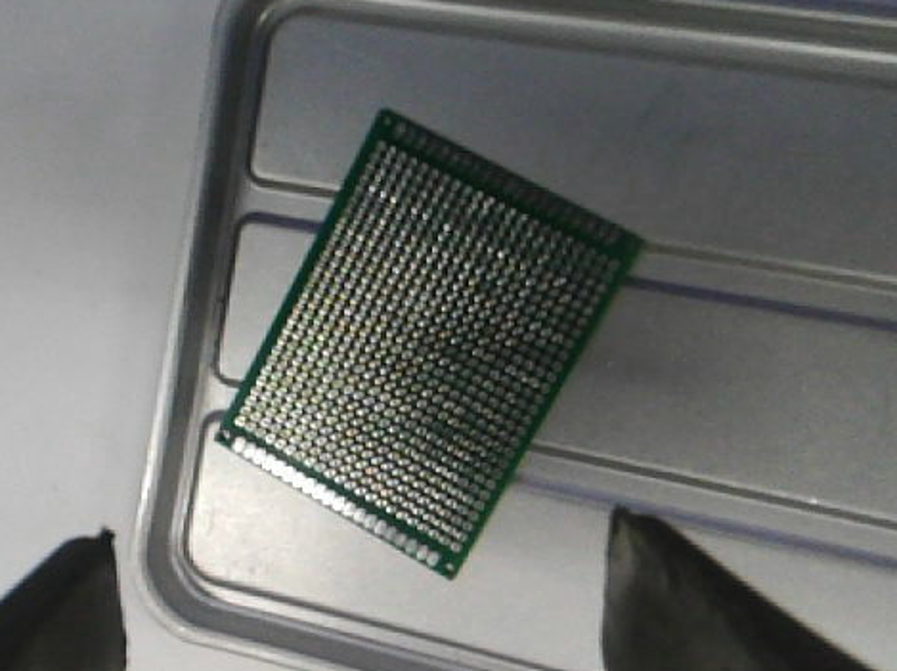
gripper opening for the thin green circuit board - 2 inches
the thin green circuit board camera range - 8 inches
